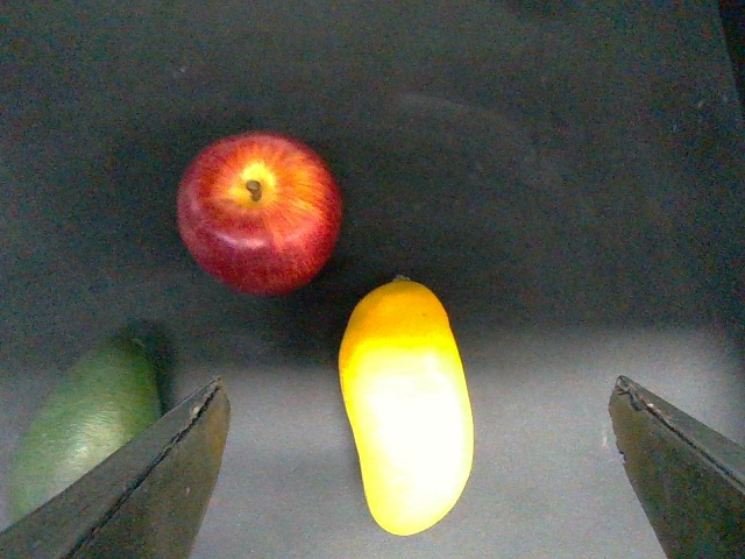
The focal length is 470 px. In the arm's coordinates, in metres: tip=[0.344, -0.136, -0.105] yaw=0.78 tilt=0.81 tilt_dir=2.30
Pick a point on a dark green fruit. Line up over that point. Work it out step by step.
Dark green fruit: at (83, 419)
Spot straight below the gripper: (376, 404)
Gap right in the picture ~ -0.124 m
Gap up in the picture ~ -0.009 m
Picture right, in the arm's axes = (cos(yaw), sin(yaw)) = (cos(0.78), sin(0.78)) = (0.711, 0.703)
Picture up, in the arm's axes = (-sin(yaw), cos(yaw)) = (-0.703, 0.711)
Move = gap right * picture right + gap up * picture up = -0.124 * (0.711, 0.703) + (-0.009) * (-0.703, 0.711) = (-0.082, -0.094) m
Goal = tip + move = (0.344, -0.136) + (-0.082, -0.094) = (0.262, -0.230) m
Length of the move = sqrt((-0.082)**2 + (-0.094)**2) = 0.125 m
Lined up to begin with (within 0.02 m)? 0.125 >= 0.02, so no
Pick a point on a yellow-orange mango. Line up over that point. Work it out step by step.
Yellow-orange mango: at (409, 409)
Spot straight below the gripper: (376, 404)
Gap right in the picture ~ 0.014 m
Gap up in the picture ~ -0.003 m
Picture right, in the arm's axes = (cos(yaw), sin(yaw)) = (cos(0.78), sin(0.78)) = (0.711, 0.703)
Picture up, in the arm's axes = (-sin(yaw), cos(yaw)) = (-0.703, 0.711)
Move = gap right * picture right + gap up * picture up = 0.014 * (0.711, 0.703) + (-0.003) * (-0.703, 0.711) = (0.012, 0.008) m
Goal = tip + move = (0.344, -0.136) + (0.012, 0.008) = (0.356, -0.128) m
Length of the move = sqrt(0.012**2 + 0.008**2) = 0.014 m
Lined up to begin with (within 0.02 m)? 0.014 < 0.02, so yes
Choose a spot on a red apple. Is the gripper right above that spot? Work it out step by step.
Red apple: at (257, 211)
Spot straight below the gripper: (376, 404)
Gap right in the picture ~ -0.056 m
Gap up in the picture ~ 0.085 m
Picture right, in the arm's axes = (cos(yaw), sin(yaw)) = (cos(0.78), sin(0.78)) = (0.711, 0.703)
Picture up, in the arm's axes = (-sin(yaw), cos(yaw)) = (-0.703, 0.711)
Move = gap right * picture right + gap up * picture up = -0.056 * (0.711, 0.703) + 0.085 * (-0.703, 0.711) = (-0.100, 0.021) m
Goal = tip + move = (0.344, -0.136) + (-0.100, 0.021) = (0.244, -0.115) m
Length of the move = sqrt((-0.100)**2 + 0.021**2) = 0.102 m
Lined up (within 0.02 m)? 0.102 >= 0.02, so no
